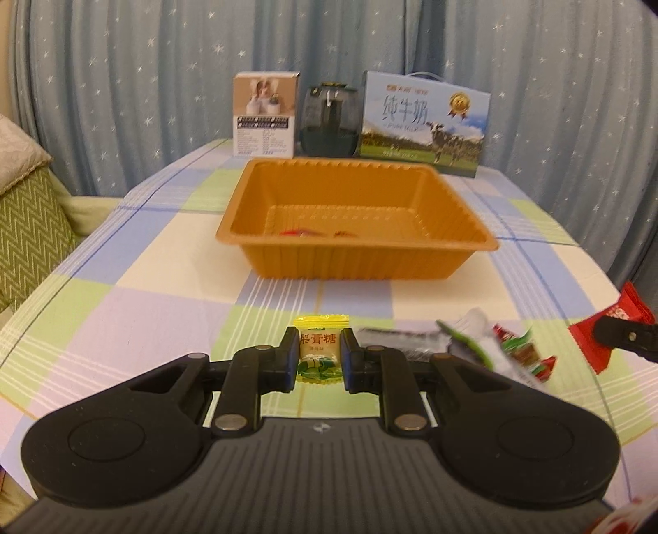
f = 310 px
How far into the scene is the spot at pixel (x=536, y=252), counting from the camera? Use metres.

Looks like 0.379 meters.

Distance between the spot at pixel (x=149, y=67) and the spot at pixel (x=393, y=383) please
Use metres.

Roughly 1.007 meters.

Which has the larger depth value, the spot at pixel (x=530, y=348) or the spot at pixel (x=199, y=227)?

The spot at pixel (x=199, y=227), it's more distant.

How far away does the spot at pixel (x=466, y=160) sit from the point where this was shot? Use metres.

Close to 0.598 meters.

Which of the spot at pixel (x=393, y=383) and the spot at pixel (x=367, y=142) is at the front, depth-wise?

I'd say the spot at pixel (x=393, y=383).

does the spot at pixel (x=149, y=67) sit further than 0.3 meters away from the lens
Write 1 for yes and 0 for no.

1

how far apart the spot at pixel (x=536, y=252) and the spot at pixel (x=530, y=348)
Use metres.

About 0.252 meters.

